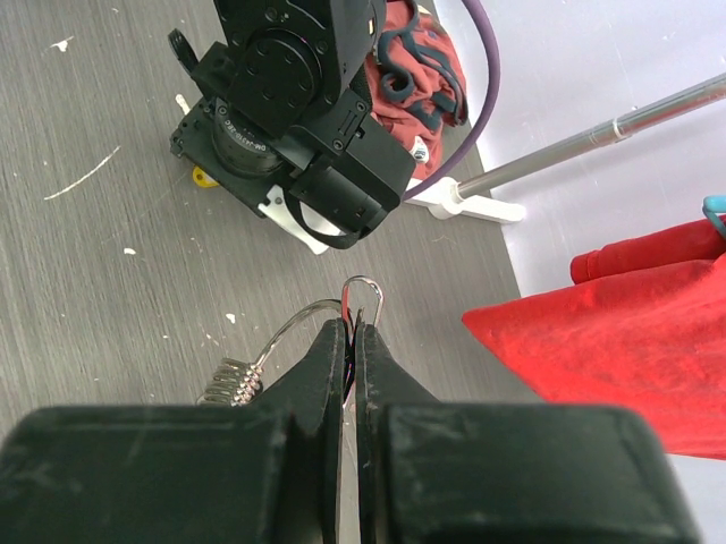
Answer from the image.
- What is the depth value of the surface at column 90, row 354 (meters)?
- 0.345m
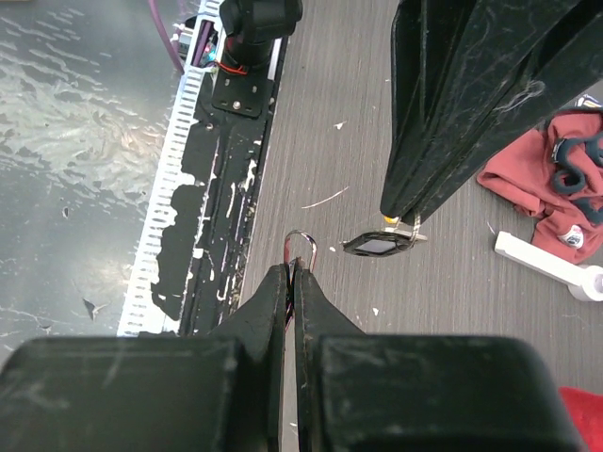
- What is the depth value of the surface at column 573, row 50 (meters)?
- 0.086m
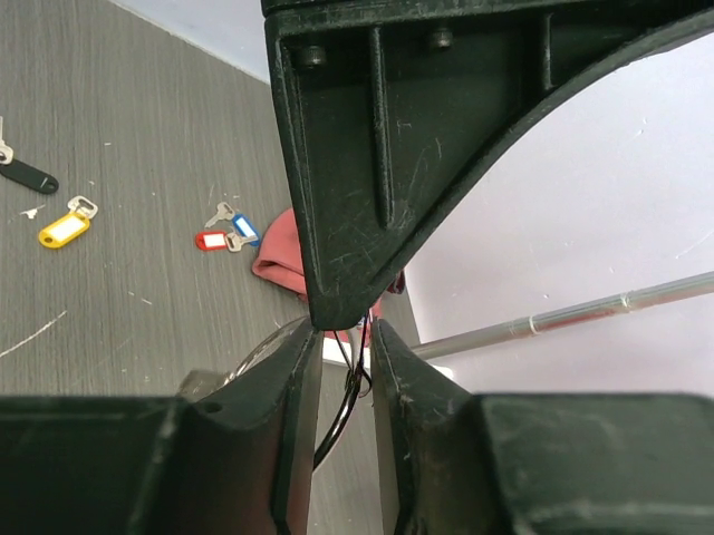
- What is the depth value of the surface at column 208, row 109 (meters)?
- 0.613m
